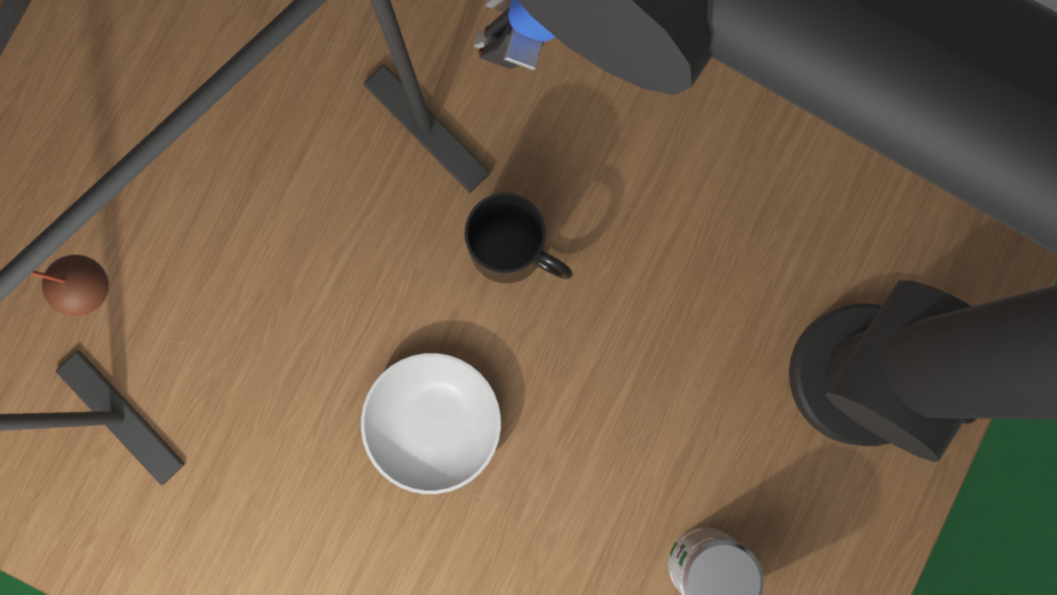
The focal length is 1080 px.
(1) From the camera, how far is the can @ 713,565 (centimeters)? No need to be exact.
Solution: Looking through the camera, the can @ 713,565 is about 98cm away.
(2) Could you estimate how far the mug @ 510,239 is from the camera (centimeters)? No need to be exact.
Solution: From where the picture was taken, the mug @ 510,239 is about 112cm away.
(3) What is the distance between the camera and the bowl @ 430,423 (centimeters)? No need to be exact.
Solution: The bowl @ 430,423 sits 110cm from the camera.
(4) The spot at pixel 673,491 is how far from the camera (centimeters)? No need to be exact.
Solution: The spot at pixel 673,491 sits 110cm from the camera.
